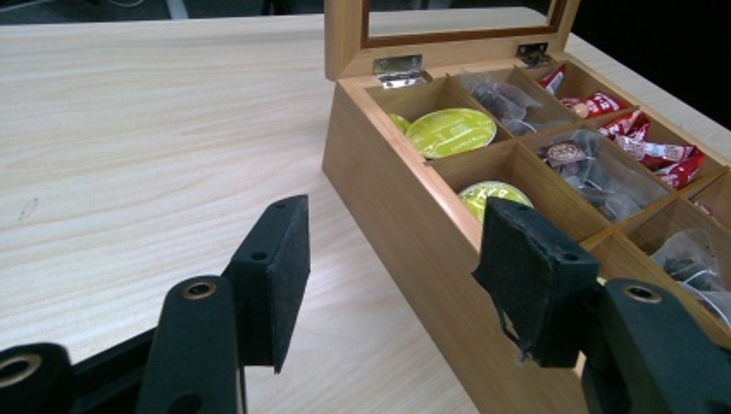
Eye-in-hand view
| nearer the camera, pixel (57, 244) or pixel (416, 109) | pixel (57, 244) |
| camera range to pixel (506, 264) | 9.1 cm |
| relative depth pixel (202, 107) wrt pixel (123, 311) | 11.1 cm |
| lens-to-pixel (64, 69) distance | 29.3 cm |
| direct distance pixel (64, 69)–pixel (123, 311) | 22.7 cm |
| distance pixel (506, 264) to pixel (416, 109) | 18.5 cm |
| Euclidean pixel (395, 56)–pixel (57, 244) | 22.1 cm |
